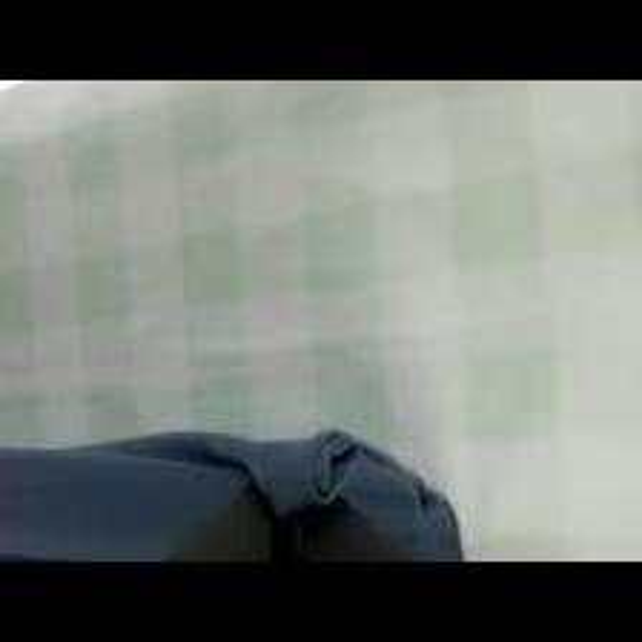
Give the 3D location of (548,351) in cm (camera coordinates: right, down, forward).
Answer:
(12.9, -0.3, 31.4)

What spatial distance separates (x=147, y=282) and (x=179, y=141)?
0.09m

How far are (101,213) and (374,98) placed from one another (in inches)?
7.24

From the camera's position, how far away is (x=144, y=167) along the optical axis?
40.4 cm

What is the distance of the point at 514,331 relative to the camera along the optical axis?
32.1 cm

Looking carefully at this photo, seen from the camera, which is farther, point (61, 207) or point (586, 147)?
point (61, 207)

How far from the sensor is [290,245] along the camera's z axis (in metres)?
0.37

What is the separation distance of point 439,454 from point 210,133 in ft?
0.73

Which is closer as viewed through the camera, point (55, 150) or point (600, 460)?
point (600, 460)

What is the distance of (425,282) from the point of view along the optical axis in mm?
339

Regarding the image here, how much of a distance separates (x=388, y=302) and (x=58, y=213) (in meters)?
0.23

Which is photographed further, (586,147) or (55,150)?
(55,150)

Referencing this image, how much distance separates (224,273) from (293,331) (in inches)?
2.19

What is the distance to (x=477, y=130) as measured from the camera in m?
0.33

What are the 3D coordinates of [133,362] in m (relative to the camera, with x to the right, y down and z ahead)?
(-0.092, 0.004, 0.414)

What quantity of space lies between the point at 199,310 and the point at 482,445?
0.586 ft

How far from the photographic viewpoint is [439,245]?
0.34 m

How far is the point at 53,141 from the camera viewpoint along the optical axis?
0.43 m

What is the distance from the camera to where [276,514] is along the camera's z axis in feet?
0.57

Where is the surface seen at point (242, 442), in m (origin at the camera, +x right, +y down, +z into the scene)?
(-0.021, 0.049, 0.374)

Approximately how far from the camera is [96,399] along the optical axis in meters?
0.43
